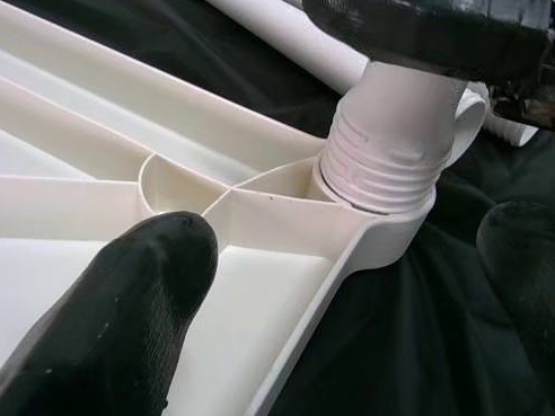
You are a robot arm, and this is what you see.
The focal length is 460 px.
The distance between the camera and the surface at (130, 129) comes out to 25.6 cm.
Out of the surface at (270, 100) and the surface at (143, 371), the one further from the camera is the surface at (270, 100).
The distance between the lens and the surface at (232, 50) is 34.5 cm.
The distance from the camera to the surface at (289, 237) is 20.5 cm.
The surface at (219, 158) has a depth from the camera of 25.1 cm.
